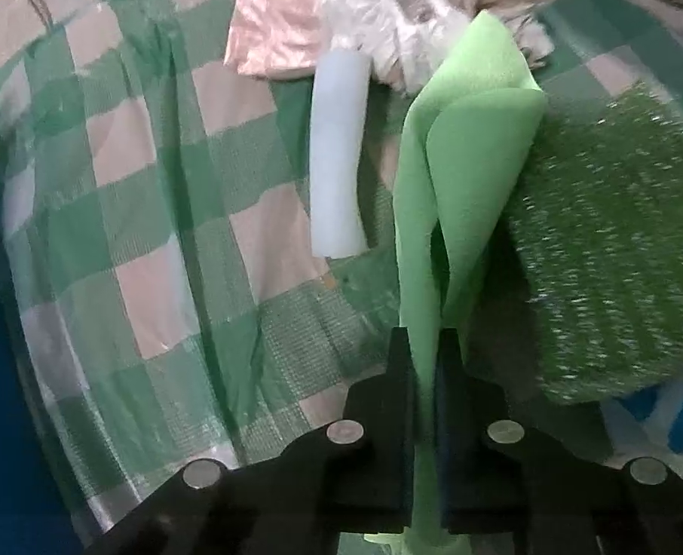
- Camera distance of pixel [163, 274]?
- 15.1 cm
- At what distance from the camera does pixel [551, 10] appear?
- 16.5 cm
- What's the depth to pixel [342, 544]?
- 13.0 cm
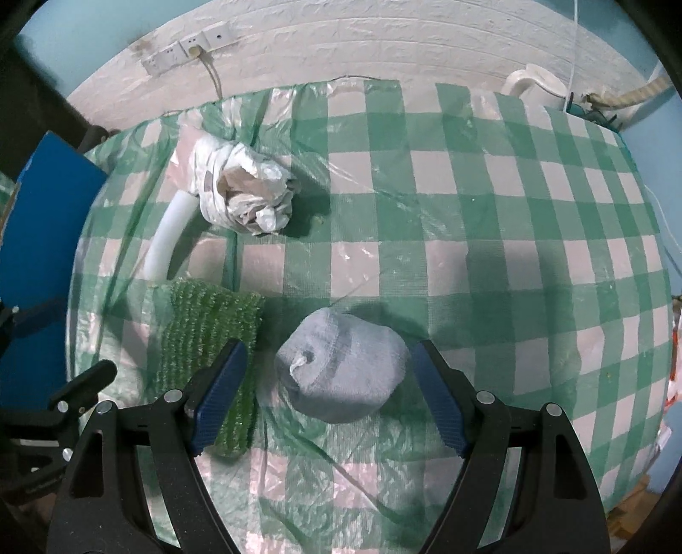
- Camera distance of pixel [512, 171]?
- 15.3 cm
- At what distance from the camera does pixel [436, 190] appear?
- 16.1 cm
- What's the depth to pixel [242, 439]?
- 13.3 cm
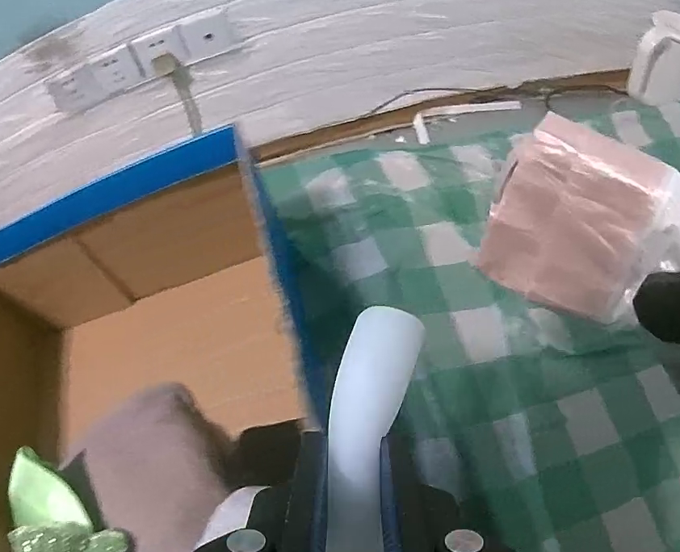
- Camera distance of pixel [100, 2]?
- 62.5 cm
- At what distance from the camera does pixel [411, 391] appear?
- 25.1 cm
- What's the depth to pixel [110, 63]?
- 71.6 cm
